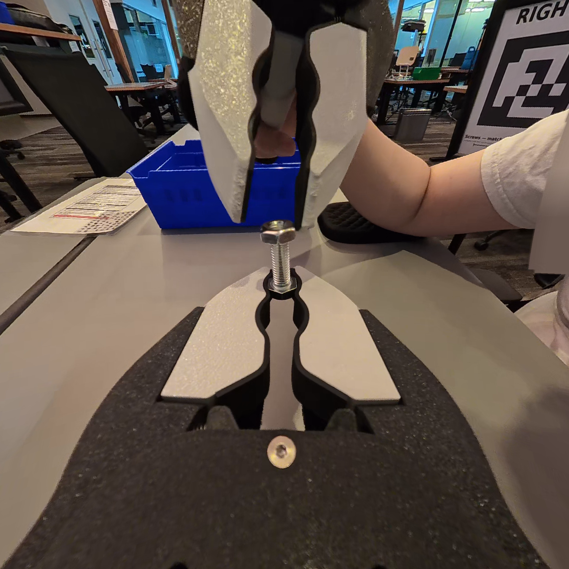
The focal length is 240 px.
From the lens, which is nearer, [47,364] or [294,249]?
[47,364]

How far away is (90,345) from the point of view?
25.1cm

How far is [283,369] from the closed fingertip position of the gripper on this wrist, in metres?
0.122

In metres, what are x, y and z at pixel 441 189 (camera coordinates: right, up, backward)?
(0.199, 0.121, -0.303)

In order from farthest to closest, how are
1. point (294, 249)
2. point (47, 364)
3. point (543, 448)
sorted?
point (294, 249) → point (47, 364) → point (543, 448)

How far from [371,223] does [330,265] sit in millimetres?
118

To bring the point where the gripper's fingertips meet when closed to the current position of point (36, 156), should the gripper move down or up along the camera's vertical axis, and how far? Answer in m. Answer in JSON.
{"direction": "up", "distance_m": 1.861}

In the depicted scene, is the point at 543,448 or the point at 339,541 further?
the point at 543,448

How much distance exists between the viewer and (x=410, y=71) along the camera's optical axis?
4080 mm

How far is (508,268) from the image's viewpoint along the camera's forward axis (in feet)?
4.874

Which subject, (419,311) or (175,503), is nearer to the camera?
(175,503)

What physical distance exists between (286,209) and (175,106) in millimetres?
5904

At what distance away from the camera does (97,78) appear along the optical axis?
41.56 inches

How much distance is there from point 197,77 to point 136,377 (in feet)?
0.336

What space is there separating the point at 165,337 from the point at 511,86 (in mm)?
829

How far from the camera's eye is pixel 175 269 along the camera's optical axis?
34.4cm

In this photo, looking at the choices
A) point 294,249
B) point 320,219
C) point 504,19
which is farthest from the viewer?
point 504,19

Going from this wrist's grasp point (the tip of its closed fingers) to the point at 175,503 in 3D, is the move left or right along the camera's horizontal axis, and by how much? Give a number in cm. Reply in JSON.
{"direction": "left", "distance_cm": 1.8}

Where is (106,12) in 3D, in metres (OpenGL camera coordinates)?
(-3.092, 4.722, -4.141)

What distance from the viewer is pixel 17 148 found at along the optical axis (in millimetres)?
3743

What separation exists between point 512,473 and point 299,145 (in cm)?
25.5

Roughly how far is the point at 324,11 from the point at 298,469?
16.5cm

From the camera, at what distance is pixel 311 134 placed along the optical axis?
9.3 centimetres

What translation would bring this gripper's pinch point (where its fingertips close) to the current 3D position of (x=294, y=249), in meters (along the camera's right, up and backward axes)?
(0.017, 0.048, -0.235)

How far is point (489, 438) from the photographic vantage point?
0.602 feet

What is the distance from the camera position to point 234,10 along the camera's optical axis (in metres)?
0.092

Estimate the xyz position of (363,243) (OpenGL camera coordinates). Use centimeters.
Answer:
(12.8, 6.7, -38.7)
